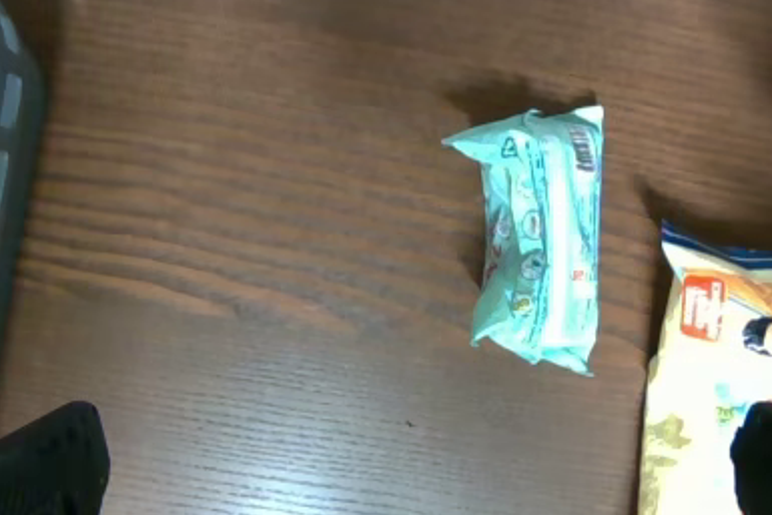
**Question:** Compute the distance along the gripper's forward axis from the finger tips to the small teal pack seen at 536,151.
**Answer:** About 19.3 centimetres

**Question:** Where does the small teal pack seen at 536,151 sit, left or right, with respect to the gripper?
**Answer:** Right

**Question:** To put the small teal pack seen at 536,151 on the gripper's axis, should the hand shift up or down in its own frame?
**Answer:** Down

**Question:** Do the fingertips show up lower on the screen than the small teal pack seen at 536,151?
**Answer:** Yes

